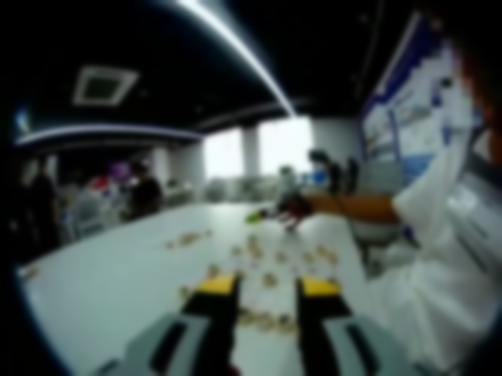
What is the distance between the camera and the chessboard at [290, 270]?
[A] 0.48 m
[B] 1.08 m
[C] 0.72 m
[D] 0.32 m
[D] 0.32 m
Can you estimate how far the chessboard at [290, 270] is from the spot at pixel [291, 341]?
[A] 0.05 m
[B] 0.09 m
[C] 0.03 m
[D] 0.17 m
[D] 0.17 m
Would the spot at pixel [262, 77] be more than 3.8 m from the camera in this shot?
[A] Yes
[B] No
[B] No
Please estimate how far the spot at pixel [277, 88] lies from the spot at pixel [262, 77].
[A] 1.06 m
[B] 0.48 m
[B] 0.48 m
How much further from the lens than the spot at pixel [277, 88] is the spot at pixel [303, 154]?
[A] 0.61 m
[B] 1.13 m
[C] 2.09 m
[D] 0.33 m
[C] 2.09 m
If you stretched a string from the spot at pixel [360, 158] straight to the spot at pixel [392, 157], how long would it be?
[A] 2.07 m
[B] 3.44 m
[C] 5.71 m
[A] 2.07 m
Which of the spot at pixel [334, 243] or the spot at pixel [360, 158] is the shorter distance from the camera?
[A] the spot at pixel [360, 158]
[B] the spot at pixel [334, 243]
[B] the spot at pixel [334, 243]
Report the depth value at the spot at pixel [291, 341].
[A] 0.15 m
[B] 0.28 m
[A] 0.15 m
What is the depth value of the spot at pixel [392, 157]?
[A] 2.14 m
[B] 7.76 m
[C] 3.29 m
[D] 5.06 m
[A] 2.14 m
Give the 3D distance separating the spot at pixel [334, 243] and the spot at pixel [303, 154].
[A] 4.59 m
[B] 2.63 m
[A] 4.59 m
